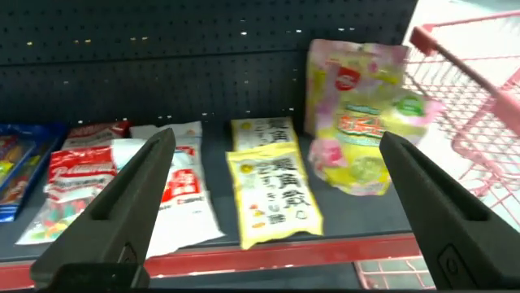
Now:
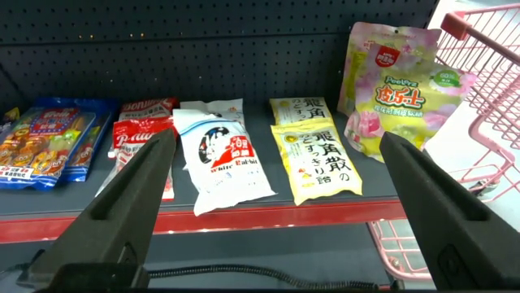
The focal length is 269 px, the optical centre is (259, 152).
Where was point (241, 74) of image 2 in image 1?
[197, 95]
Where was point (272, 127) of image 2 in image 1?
[229, 154]
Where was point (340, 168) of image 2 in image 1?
[298, 203]
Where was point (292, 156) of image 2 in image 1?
[246, 190]
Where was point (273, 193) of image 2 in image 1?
[220, 234]
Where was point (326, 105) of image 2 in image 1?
[292, 126]
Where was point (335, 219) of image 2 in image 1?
[291, 261]
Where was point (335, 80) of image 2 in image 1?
[301, 99]
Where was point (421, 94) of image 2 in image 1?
[383, 123]
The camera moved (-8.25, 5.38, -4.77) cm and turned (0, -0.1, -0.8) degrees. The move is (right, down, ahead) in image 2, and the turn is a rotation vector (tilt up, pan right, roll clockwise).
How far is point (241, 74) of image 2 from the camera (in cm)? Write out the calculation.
Match in image 1: (197, 95)
Lens distortion: small
Without the rotation = (197, 95) rotated by (0, 0.1, 0.8) degrees = (198, 94)
Disparity in x = 198 - 241 = -43 px
Pixels from centre = 198 - 259 = -61 px
Depth = (focal length · move right - pixels from centre · move ahead) / disparity = (269 · (-8.25) - (-61) · (-4.77)) / (-43) = (-2219.25 - 290.97) / (-43) = -2510.22 / (-43) = 58.4 cm
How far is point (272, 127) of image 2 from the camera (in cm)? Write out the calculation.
Match in image 1: (229, 154)
Lens distortion: small
Without the rotation = (229, 154) rotated by (0, 0.1, 0.8) degrees = (229, 154)
Disparity in x = 229 - 272 = -43 px
Pixels from centre = 229 - 259 = -30 px
Depth = (focal length · move right - pixels from centre · move ahead) / disparity = (269 · (-8.25) - (-30) · (-4.77)) / (-43) = (-2219.25 - 143.1) / (-43) = -2362.35 / (-43) = 54.9 cm
